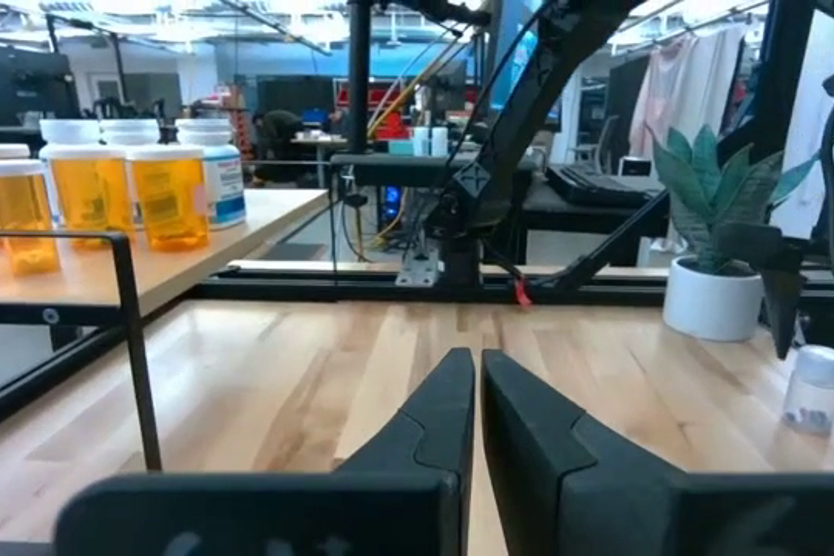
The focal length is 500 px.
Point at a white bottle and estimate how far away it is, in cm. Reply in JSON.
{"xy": [206, 133], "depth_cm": 39.6}
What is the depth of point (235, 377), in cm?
46.5
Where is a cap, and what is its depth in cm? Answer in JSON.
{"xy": [0, 149], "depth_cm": 32.7}
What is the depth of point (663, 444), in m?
0.376
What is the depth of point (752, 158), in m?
0.574
